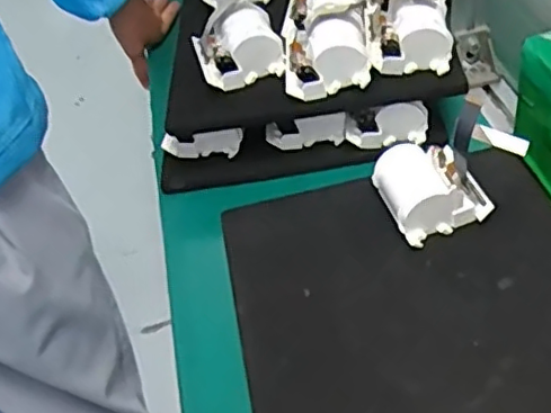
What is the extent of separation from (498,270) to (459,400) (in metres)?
0.109

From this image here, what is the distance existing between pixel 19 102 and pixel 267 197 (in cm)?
23.2

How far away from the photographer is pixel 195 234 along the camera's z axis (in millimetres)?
568

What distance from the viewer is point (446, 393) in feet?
1.382

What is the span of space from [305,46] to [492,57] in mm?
206

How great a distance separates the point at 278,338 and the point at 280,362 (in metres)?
0.021

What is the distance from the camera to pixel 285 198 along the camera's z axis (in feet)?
1.915

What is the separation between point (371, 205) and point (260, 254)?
9.5cm

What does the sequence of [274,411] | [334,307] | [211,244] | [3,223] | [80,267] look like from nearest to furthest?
[274,411]
[334,307]
[211,244]
[3,223]
[80,267]

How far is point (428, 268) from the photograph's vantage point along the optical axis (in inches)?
19.51

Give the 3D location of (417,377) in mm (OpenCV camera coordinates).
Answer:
(91, 110, 436)

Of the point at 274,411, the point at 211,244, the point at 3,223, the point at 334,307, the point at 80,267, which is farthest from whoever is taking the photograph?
the point at 80,267

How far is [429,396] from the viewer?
423 millimetres

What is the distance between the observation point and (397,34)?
22.19 inches

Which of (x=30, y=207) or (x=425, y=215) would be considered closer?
(x=425, y=215)

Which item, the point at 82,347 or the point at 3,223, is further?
the point at 82,347

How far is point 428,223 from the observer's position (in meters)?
0.511

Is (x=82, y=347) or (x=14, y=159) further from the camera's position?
(x=82, y=347)

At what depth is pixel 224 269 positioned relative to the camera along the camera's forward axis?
53.2 centimetres

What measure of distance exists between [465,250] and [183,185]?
10.10 inches

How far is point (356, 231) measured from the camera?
52.5 cm

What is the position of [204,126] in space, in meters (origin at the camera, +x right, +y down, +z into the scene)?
(-0.059, -0.068, 0.593)

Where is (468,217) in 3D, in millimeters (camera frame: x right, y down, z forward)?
(145, 8, 513)
